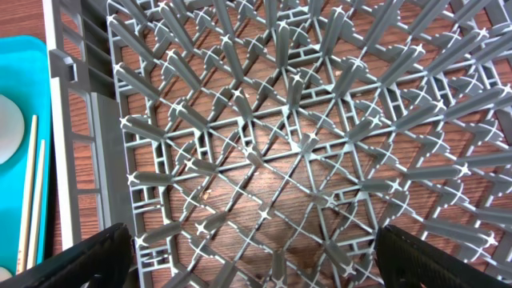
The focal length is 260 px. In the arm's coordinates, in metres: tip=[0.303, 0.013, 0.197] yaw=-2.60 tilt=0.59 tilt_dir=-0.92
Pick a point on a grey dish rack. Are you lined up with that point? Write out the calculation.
Grey dish rack: at (93, 76)
Going straight down, the gripper lands at: (266, 205)
Offset right in the image ~ -0.193 m
Offset up in the image ~ 0.138 m
Image right, in the arm's axes = (cos(yaw), sin(yaw)) = (cos(-2.60), sin(-2.60)) = (-0.857, -0.516)
Image up, in the arm's axes = (-sin(yaw), cos(yaw)) = (0.516, -0.857)
Move = offset right * image right + offset up * image up = -0.193 * (-0.857, -0.516) + 0.138 * (0.516, -0.857) = (0.237, -0.019) m
Target = tip + move = (0.303, 0.013) + (0.237, -0.019) = (0.540, -0.006) m
Distance to move = sqrt(0.237**2 + (-0.019)**2) = 0.238 m
Lined up (within 0.02 m)? 0.238 >= 0.02, so no
